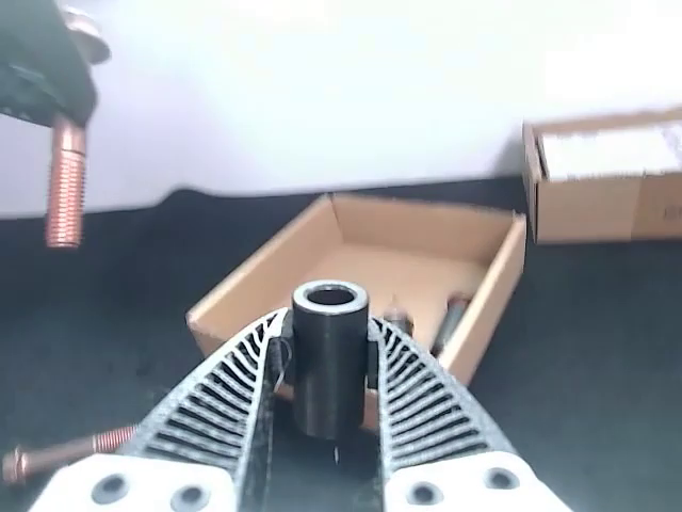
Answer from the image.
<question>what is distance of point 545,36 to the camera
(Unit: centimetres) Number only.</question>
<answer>39</answer>
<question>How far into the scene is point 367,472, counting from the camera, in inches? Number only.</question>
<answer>9</answer>
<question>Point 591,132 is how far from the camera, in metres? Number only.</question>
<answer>0.41</answer>
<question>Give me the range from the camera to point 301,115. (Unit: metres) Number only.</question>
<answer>0.47</answer>
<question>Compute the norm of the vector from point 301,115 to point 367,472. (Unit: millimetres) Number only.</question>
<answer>334</answer>
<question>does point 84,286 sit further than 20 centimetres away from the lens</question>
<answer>yes</answer>
